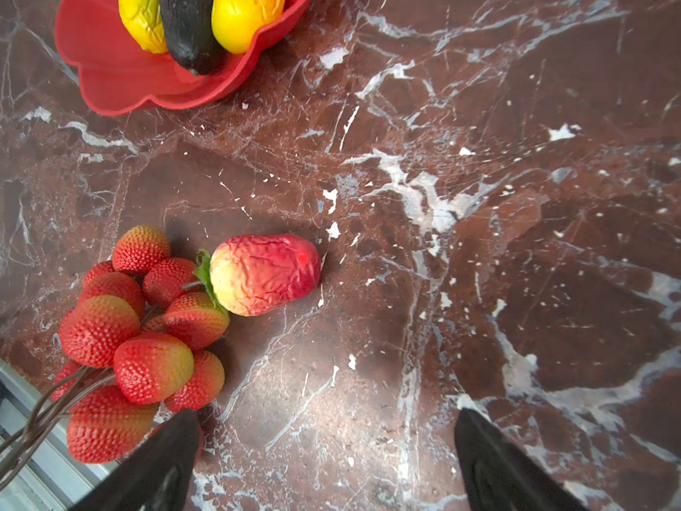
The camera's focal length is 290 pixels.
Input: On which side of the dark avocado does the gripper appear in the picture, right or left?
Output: right
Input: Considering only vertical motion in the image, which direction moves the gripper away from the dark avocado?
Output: down
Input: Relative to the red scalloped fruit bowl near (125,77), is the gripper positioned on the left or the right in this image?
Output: right
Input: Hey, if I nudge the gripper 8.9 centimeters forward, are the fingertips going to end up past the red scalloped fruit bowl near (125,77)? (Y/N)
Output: N
